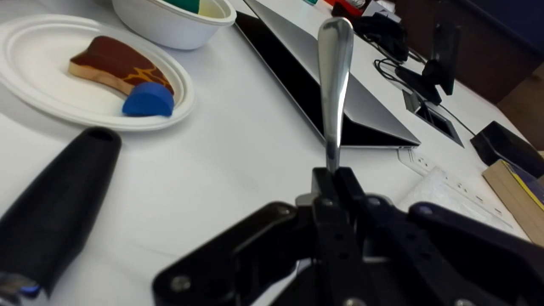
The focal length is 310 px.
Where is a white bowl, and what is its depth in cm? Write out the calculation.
Location: (174, 28)
Opposite edges: (125, 25), (231, 25)
Size in pixels = 231 - 125 = 106 px
Physical size ≈ 11.6 cm
Depth = focal length · physical size / size in pixels = 310 · 11.6 / 106 = 33.9 cm
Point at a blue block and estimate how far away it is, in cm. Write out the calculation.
Location: (148, 100)
Opposite edges: (126, 99), (173, 99)
Size in pixels = 173 - 126 = 47 px
Physical size ≈ 3.5 cm
Depth = focal length · physical size / size in pixels = 310 · 3.5 / 47 = 23.1 cm
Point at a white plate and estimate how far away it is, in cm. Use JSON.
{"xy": [38, 64], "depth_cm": 24.0}
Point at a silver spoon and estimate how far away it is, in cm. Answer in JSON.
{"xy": [334, 72], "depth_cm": 17.0}
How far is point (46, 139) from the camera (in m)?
0.20
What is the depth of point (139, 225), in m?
0.19
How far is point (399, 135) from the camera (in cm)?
45.6
